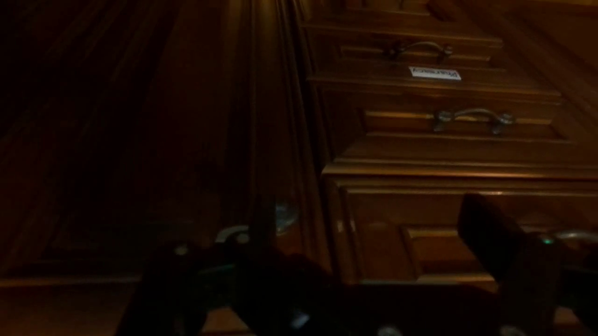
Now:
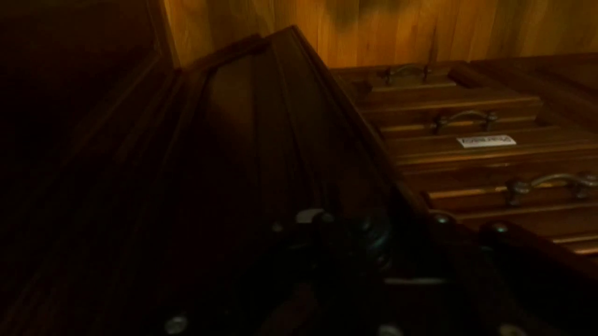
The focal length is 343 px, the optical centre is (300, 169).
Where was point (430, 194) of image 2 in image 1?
[367, 112]
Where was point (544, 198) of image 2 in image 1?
[464, 129]
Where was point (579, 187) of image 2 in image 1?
[496, 124]
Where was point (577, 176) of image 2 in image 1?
[495, 113]
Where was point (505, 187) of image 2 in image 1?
[433, 115]
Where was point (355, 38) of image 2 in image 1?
out of view
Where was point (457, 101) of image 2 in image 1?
[423, 31]
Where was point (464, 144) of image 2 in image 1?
[414, 73]
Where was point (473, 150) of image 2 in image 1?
[419, 79]
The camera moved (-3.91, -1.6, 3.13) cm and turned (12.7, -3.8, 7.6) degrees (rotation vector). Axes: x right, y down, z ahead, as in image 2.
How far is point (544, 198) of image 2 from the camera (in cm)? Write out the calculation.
Same point in image 1: (464, 129)
Lens distortion: small
Corrected for the turn = (464, 129) rotated by (-12.7, 3.8, -7.6) degrees = (489, 182)
Shift in x = 489 - 544 = -55 px
Pixels from centre = 489 - 300 = 189 px
Depth = (focal length * move right - pixels from centre * move ahead) / shift = (343 * (-3.91) - 189 * 3.13) / (-55) = (-1341.13 - 591.57) / (-55) = -1932.7 / (-55) = 35.1 cm
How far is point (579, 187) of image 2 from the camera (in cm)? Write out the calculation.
Same point in image 1: (496, 124)
Lens distortion: small
Corrected for the turn = (496, 124) rotated by (-12.7, 3.8, -7.6) degrees = (522, 172)
Shift in x = 522 - 579 = -57 px
Pixels from centre = 522 - 300 = 222 px
Depth = (focal length * move right - pixels from centre * move ahead) / shift = (343 * (-3.91) - 222 * 3.13) / (-57) = (-1341.13 - 694.86) / (-57) = -2035.99 / (-57) = 35.7 cm
